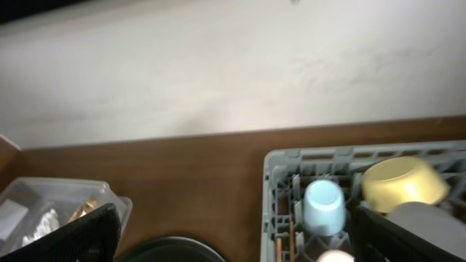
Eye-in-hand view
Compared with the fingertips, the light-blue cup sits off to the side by 15.0 centimetres to the right.
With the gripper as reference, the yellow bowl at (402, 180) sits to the right.
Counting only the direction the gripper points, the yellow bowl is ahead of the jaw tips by 22.9 centimetres.
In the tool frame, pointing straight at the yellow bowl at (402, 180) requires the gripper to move down.
